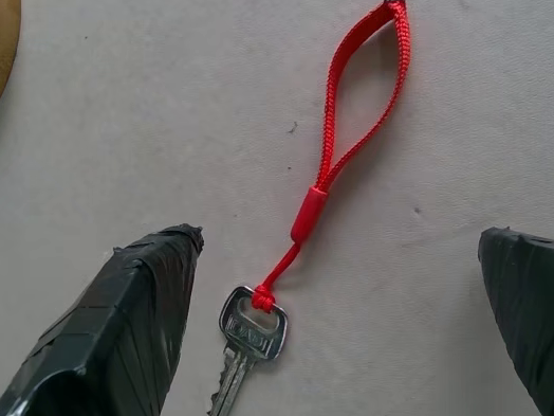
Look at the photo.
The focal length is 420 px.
How far back from the lens is the red keychain at (334, 152)? Give it in cm. Digits only.
12.3
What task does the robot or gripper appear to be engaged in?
The gripper appears to be positioned to pick up the item lying between its fingers.
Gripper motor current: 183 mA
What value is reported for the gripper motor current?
The reported gripper motor current is 183 mA.
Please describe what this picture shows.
The picture shows a silver key attached to a red cord loop on a light grey surface, with two dark, tape-wrapped gripper fingers on either side and part of a tan object at the upper left edge.
Please tell me the depth of the silver key at (241, 350) as seen from the camera. Give it in cm. Digits only.
13.9
